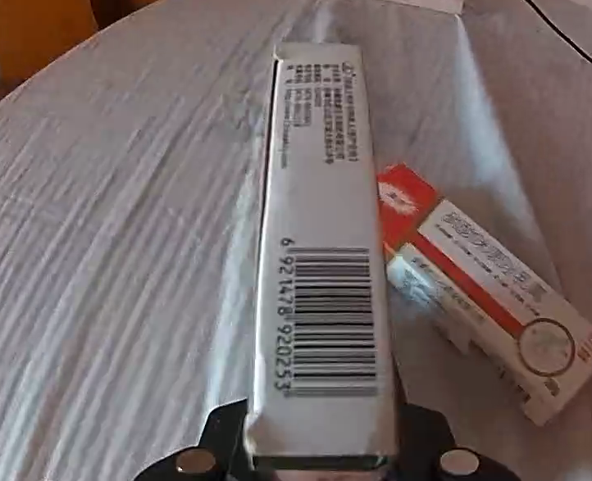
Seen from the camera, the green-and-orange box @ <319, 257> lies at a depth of 0.089 m.
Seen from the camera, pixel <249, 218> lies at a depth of 0.251 m.
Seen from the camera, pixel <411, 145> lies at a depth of 0.271 m.
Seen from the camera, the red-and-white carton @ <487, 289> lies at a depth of 0.189 m.
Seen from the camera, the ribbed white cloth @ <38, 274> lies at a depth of 0.241 m.
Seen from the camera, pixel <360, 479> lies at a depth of 0.079 m.
